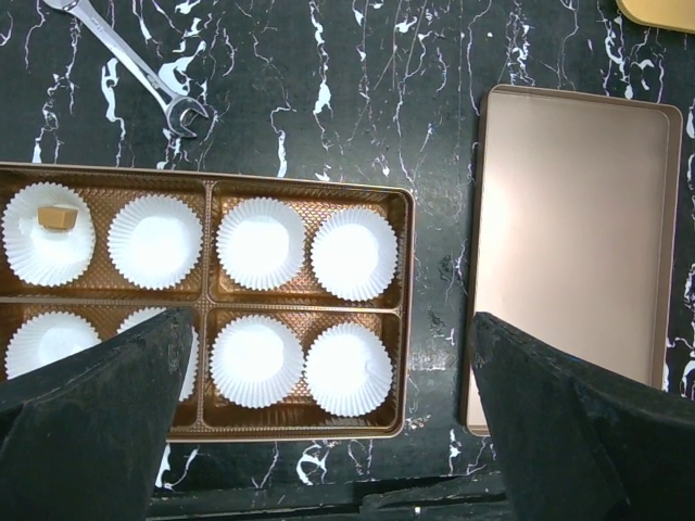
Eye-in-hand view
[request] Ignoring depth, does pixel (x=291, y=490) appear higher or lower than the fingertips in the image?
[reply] Lower.
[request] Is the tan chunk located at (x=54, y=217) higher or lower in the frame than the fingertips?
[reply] Higher.
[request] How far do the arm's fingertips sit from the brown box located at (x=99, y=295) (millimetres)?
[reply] 285
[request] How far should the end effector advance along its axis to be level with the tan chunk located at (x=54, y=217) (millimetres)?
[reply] 176
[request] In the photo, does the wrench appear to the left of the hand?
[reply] Yes.
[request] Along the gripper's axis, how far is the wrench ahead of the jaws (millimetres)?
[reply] 273
